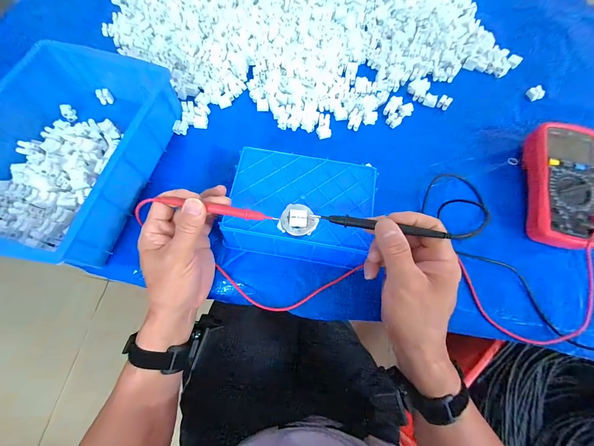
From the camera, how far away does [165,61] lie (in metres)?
0.47

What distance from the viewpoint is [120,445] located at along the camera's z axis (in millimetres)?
291

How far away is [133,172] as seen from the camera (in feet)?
1.17

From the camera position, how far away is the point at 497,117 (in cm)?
46.2

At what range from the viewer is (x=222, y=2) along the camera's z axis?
1.647 ft

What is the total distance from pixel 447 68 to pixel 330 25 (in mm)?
237

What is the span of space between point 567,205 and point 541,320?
0.16m

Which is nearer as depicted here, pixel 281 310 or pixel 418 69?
pixel 281 310

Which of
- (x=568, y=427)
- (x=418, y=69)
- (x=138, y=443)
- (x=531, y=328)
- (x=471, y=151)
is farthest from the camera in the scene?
(x=568, y=427)

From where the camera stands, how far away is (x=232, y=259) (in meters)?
0.36

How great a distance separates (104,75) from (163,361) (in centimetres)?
43.9

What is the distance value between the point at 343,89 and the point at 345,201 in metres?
0.25

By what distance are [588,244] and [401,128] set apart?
0.29m

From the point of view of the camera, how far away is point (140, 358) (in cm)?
29.4

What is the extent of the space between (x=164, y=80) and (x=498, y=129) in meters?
0.54

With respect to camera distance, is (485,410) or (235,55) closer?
(235,55)

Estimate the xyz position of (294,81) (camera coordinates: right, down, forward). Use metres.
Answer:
(-0.005, -0.241, 0.451)

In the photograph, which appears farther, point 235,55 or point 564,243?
point 235,55

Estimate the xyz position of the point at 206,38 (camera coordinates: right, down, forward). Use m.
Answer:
(-0.161, -0.328, 0.470)

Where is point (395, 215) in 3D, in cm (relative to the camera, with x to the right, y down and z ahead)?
(10.4, -0.8, 27.8)

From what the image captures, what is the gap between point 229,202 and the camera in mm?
304

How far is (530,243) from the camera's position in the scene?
36.8cm

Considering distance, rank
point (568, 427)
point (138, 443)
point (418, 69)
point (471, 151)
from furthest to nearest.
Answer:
point (568, 427)
point (418, 69)
point (471, 151)
point (138, 443)
